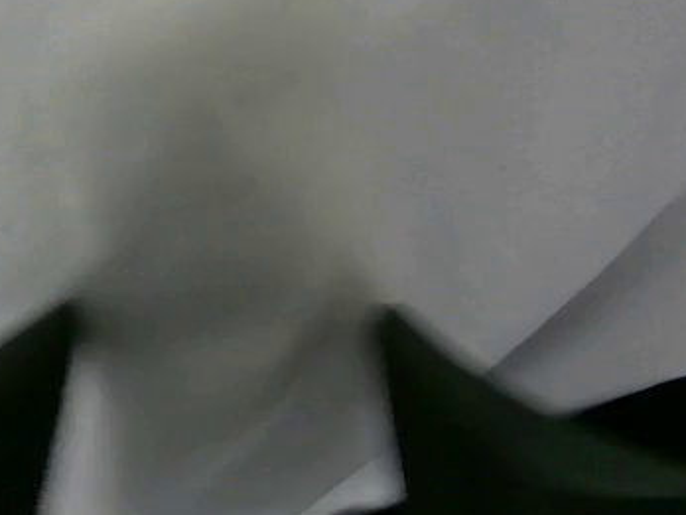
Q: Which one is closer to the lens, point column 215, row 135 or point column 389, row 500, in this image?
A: point column 215, row 135
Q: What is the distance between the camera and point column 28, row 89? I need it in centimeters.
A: 12.4
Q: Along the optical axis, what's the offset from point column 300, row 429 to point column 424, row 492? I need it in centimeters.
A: -4.8
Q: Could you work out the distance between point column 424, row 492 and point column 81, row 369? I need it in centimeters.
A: 6.9
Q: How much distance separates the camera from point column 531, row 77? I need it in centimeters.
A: 13.8
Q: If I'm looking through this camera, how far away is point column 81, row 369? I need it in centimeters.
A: 13.8
